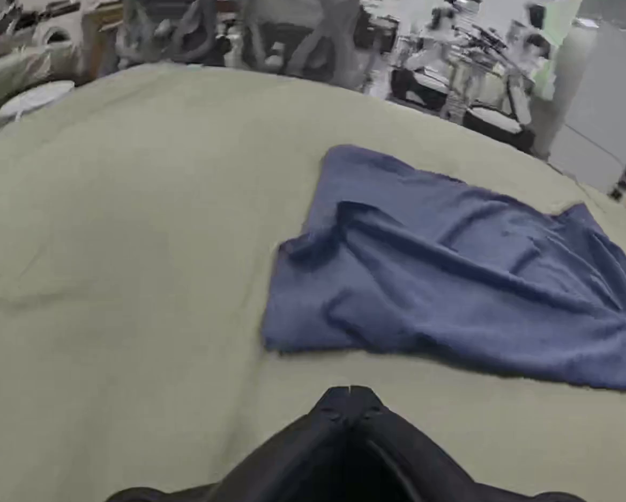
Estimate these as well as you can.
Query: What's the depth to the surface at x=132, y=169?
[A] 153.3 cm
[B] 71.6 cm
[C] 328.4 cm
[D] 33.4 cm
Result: D
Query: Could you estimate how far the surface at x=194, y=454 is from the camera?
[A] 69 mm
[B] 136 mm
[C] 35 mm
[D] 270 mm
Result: B
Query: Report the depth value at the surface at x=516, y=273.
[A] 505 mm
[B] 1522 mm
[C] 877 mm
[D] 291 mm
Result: D
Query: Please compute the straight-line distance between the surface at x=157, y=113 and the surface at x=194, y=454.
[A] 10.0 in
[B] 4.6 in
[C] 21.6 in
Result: C
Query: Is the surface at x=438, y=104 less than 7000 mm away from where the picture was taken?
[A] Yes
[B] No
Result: A
